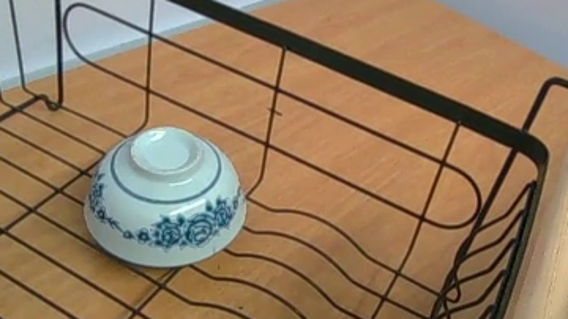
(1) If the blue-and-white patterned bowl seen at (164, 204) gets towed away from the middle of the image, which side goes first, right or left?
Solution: left
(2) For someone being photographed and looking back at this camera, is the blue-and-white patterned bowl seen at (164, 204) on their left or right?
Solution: right
